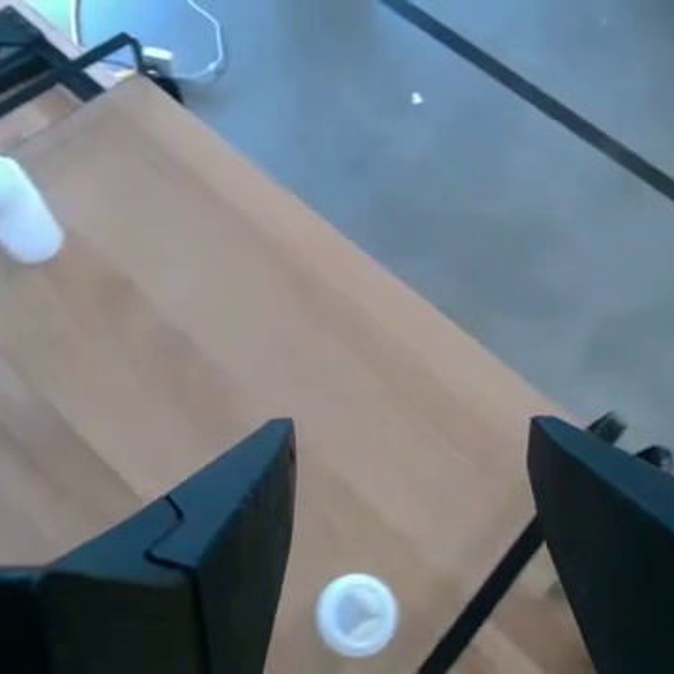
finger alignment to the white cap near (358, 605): left 1.4 centimeters; down 13.1 centimeters
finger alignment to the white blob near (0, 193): left 20.4 centimeters; up 1.5 centimeters
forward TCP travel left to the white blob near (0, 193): 22.8 centimeters
